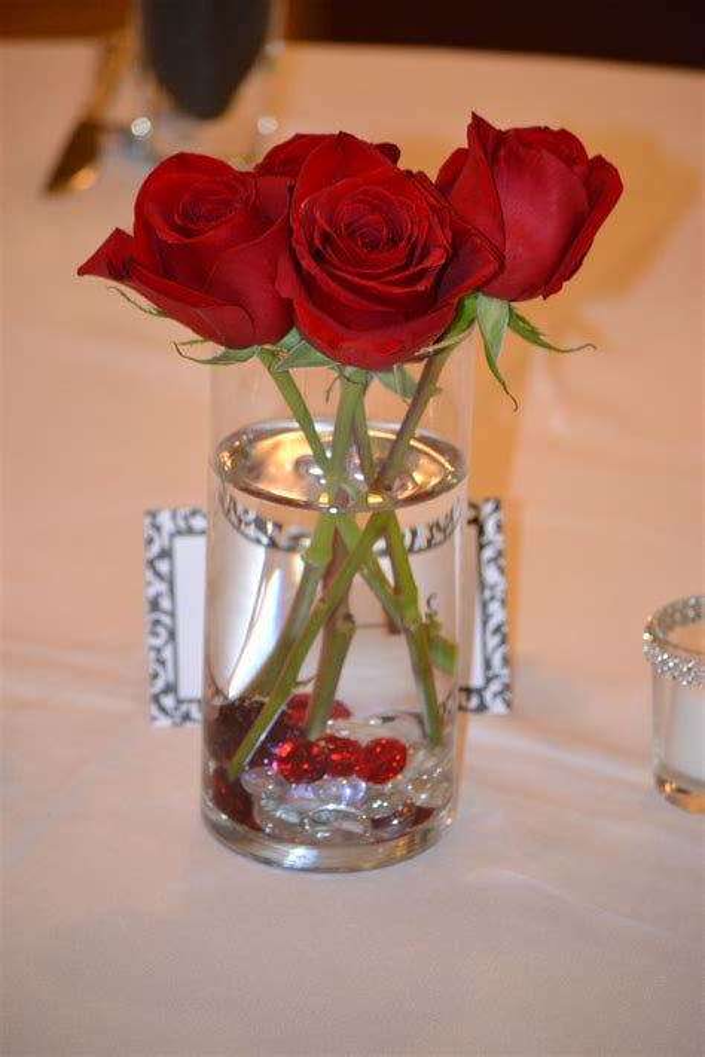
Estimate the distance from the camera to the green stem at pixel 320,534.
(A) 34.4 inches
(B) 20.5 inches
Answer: A
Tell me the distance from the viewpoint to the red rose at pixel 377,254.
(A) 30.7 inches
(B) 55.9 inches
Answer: A
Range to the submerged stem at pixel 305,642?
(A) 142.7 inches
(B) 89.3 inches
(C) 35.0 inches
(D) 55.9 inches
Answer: C
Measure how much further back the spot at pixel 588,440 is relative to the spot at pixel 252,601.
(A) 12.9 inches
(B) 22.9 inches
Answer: A
